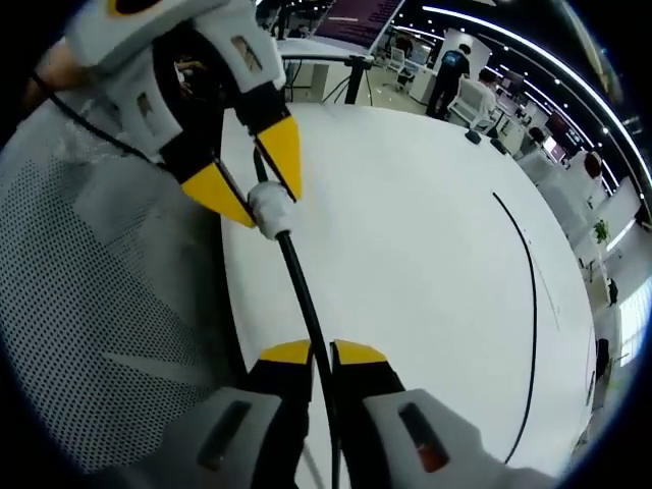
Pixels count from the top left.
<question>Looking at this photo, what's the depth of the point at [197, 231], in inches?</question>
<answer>8.4 inches</answer>
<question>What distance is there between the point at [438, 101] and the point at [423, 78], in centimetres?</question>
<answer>79.8 centimetres</answer>
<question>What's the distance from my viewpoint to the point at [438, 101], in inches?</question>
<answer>102.9 inches</answer>
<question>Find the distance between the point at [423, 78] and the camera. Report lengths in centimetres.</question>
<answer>283.9 centimetres</answer>
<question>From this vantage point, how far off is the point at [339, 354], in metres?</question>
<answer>0.089 metres</answer>
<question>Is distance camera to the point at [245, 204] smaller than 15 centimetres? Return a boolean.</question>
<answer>true</answer>
